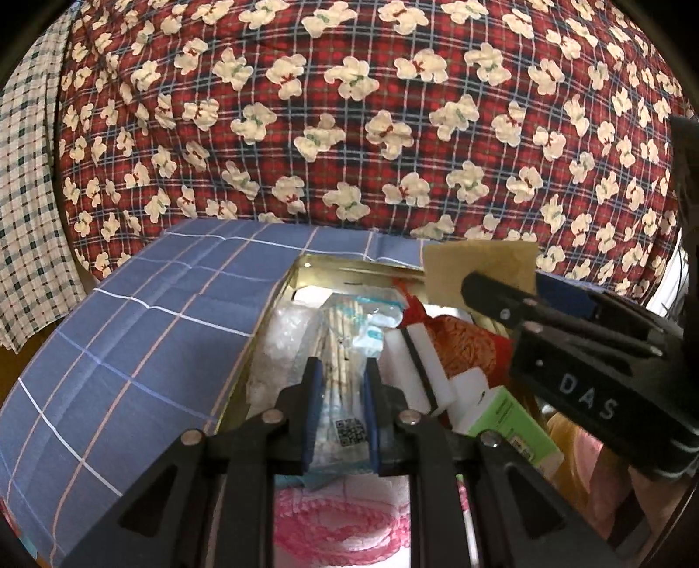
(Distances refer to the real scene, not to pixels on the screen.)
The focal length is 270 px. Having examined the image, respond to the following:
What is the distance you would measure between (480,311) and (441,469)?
9.1 cm

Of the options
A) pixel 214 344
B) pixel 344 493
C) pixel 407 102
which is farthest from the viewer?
pixel 407 102

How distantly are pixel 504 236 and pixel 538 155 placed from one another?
0.554ft

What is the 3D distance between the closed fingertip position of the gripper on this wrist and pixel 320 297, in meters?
0.149

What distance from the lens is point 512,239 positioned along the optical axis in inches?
16.54

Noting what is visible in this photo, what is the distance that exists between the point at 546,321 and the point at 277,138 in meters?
0.410

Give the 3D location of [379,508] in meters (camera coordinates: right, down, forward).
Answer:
(0.017, 0.095, 0.092)

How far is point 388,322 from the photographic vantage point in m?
0.149

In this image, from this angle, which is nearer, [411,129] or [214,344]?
[214,344]

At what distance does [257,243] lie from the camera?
38.8 cm

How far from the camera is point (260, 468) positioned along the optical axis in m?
0.054

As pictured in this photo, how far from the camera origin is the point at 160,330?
0.742ft

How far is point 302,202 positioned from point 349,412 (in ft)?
1.292

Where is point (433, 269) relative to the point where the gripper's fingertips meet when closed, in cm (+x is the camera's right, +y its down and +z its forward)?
(5.4, -5.2, 1.9)

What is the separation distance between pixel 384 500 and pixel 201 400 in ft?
0.507

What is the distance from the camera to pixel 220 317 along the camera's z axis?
253 mm

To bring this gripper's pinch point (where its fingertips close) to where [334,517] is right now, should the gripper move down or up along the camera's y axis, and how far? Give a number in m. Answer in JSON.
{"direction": "down", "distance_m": 0.058}

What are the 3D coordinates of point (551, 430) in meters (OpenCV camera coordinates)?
(0.151, 0.095, 0.131)

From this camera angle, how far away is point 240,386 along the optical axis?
0.456ft

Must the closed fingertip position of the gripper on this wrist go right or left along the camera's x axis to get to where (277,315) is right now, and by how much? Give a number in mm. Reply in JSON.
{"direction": "left", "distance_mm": 44}

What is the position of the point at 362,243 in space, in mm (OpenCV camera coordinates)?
(32, -87, 409)

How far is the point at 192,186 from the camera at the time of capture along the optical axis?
43.8 centimetres

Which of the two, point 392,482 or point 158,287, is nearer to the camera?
point 392,482

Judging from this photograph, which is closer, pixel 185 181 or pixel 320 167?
pixel 320 167

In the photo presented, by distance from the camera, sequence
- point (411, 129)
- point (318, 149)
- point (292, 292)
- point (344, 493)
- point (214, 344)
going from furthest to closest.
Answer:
1. point (318, 149)
2. point (411, 129)
3. point (292, 292)
4. point (214, 344)
5. point (344, 493)

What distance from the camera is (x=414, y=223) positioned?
0.426 m

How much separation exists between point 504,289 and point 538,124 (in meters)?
0.400
